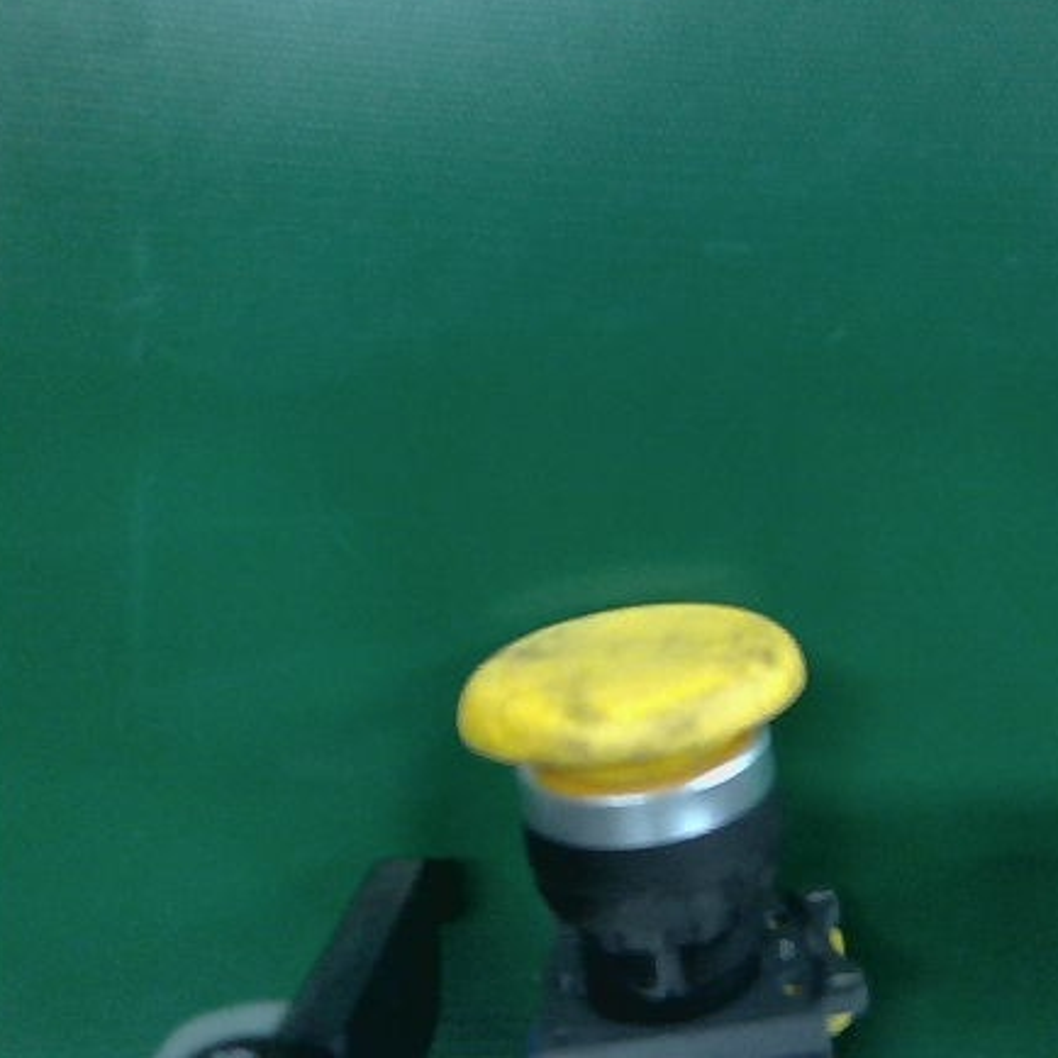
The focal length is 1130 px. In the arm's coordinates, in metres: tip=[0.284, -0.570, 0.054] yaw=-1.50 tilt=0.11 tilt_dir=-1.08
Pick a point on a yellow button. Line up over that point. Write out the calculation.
Yellow button: pixel (632, 698)
Where the gripper would land: (775, 888)
Error right in the image ≈ -0.021 m
Error up in the image ≈ 0.037 m
Image right, in the arm's axes = (cos(yaw), sin(yaw)) = (cos(-1.50), sin(-1.50)) = (0.071, -0.997)
Image up, in the arm's axes = (-sin(yaw), cos(yaw)) = (0.997, 0.071)
Move = error right · image right + error up · image up = -0.021 · (0.071, -0.997) + 0.037 · (0.997, 0.071) = (0.035, 0.024) m
Target = tip + move = (0.284, -0.570) + (0.035, 0.024) = (0.319, -0.546) m
Length of the move = √(0.035² + 0.024²) = 0.042 m
Already lined up (within 0.02 m)? 0.042 ≥ 0.02, so no
